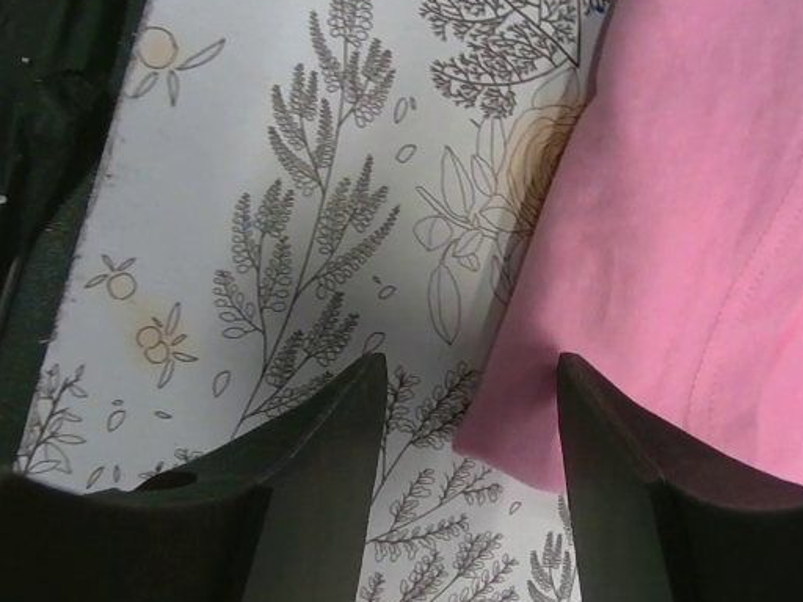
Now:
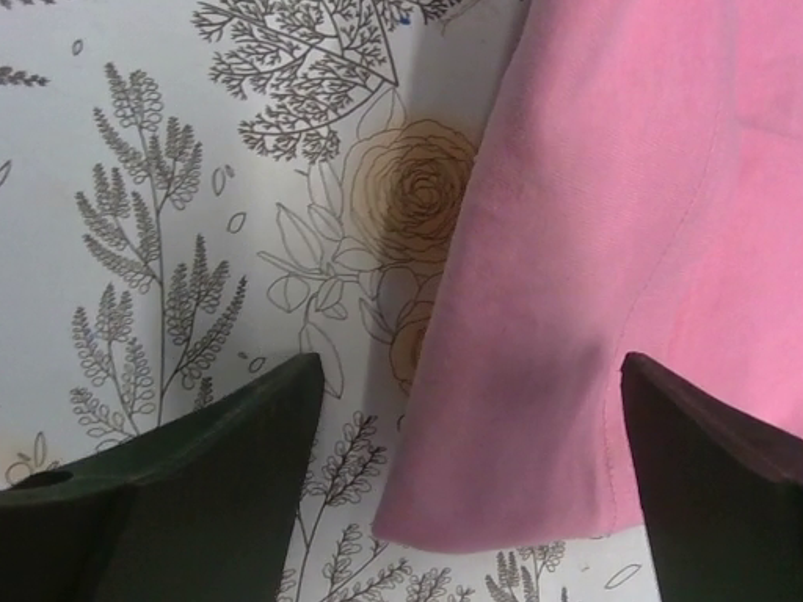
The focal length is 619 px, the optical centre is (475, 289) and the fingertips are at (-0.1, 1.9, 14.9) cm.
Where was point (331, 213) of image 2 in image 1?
[490, 168]
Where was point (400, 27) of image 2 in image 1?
[595, 13]
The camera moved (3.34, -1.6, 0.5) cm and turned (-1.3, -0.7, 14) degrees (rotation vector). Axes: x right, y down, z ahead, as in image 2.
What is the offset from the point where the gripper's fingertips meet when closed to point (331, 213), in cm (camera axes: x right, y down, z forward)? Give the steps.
In image 1: (490, 168)
Lens distortion: small
With the camera's turn undone = (490, 168) rotated by (1.3, 0.7, -14) degrees = (466, 153)
Disparity in x = 466 − 331 = 135 px
Pixels from centre = 466 − 475 = -9 px
Depth = (focal length × move right − pixels from centre × move ahead) ÷ disparity = (619 × 3.34 − (-9) × 0.5) ÷ 135 = (2067.46 − (-4.5)) ÷ 135 = 2071.96 ÷ 135 = 15.3 cm
Right of the camera = (x − centre x) × depth ÷ focal length = (331 − 475) × 15.3 ÷ 619 = -3.6 cm
Down from the camera = (y − centre y) × depth ÷ focal length = (213 − 289) × 15.3 ÷ 619 = -1.9 cm
From the fingertips = (right, down, depth) − fingertips = (-3.6, -1.9, 15.3) − (-0.1, 1.9, 14.9) = (-3.5, -3.8, 0.4) cm
Between the fingers? no
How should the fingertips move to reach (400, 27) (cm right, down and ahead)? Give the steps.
In image 1: (595, 13)
Lens distortion: small
With the camera's turn undone = (595, 13) rotated by (1.3, 0.7, -14) degrees = (531, -27)
Disparity in x = 531 − 400 = 131 px
Pixels from centre = 531 − 475 = 56 px
Depth = (focal length × move right − pixels from centre × move ahead) ÷ disparity = (619 × 3.34 − 56 × 0.5) ÷ 131 = (2067.46 − 28) ÷ 131 = 2039.46 ÷ 131 = 15.6 cm
Right of the camera = (x − centre x) × depth ÷ focal length = (400 − 475) × 15.6 ÷ 619 = -1.9 cm
Down from the camera = (y − centre y) × depth ÷ focal length = (27 − 289) × 15.6 ÷ 619 = -6.6 cm
From the fingertips = (right, down, depth) − fingertips = (-1.9, -6.6, 15.6) − (-0.1, 1.9, 14.9) = (-1.8, -8.5, 0.7) cm
Between the fingers? no
